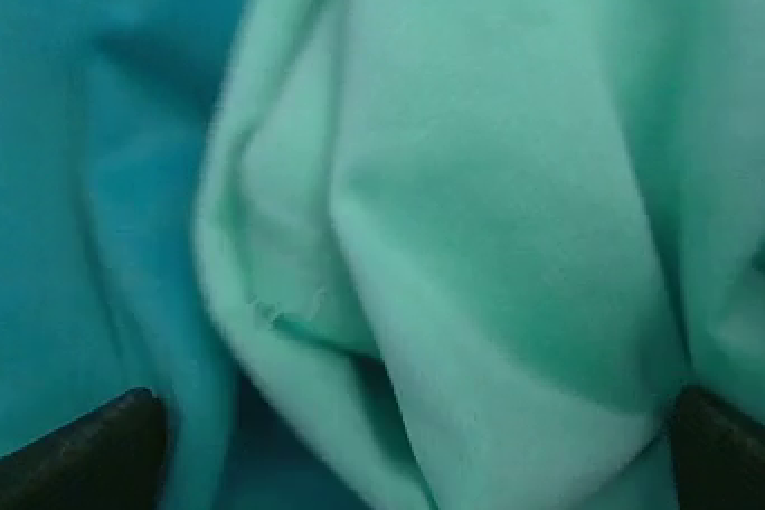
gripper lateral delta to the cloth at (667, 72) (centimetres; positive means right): 3.4
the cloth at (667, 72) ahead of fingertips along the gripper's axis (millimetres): 17
